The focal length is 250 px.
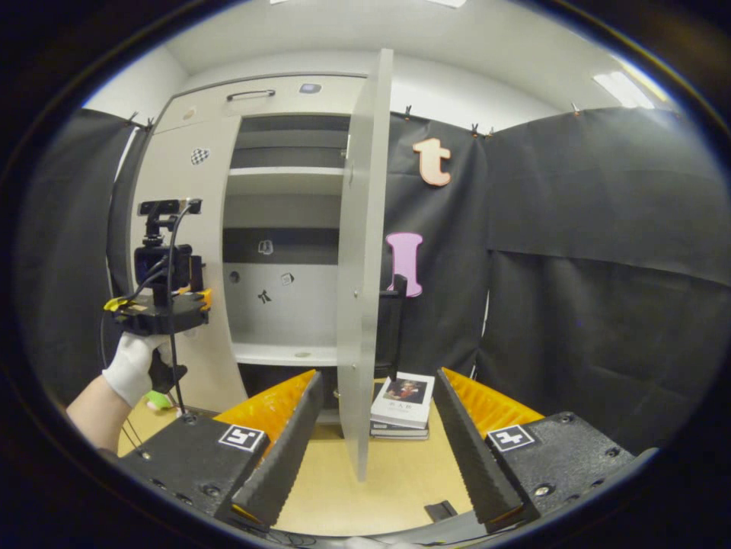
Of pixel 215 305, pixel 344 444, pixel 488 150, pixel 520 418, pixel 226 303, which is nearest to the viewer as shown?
pixel 520 418

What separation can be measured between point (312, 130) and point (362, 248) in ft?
1.646

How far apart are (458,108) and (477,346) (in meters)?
1.534

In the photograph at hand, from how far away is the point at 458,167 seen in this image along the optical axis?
104.2cm

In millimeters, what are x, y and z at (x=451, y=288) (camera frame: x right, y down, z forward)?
(412, 75, 1112)

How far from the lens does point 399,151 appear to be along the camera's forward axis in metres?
1.000

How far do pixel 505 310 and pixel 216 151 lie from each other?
1.252 m

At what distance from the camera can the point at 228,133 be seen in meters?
0.369

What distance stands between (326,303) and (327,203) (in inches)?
14.81

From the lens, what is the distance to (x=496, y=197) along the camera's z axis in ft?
3.359

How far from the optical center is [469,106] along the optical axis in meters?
1.016

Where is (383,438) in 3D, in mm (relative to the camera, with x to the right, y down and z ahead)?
(51, 588, 609)

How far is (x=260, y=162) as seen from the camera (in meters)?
0.657

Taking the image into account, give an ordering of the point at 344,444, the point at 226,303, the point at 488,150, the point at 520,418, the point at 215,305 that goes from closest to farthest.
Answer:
the point at 520,418, the point at 215,305, the point at 344,444, the point at 226,303, the point at 488,150

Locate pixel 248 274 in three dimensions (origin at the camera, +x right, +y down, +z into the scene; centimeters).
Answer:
(-39.7, -0.3, 76.3)

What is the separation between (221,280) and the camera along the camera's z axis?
420 mm

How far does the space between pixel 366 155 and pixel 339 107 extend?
332 millimetres

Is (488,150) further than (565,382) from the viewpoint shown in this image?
Yes

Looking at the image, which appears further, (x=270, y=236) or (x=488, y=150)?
(x=488, y=150)

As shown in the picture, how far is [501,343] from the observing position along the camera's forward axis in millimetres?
1017

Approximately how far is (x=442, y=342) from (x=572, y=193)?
99.3 centimetres

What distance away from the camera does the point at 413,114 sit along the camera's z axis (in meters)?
0.990

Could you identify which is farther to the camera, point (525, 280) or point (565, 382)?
point (525, 280)
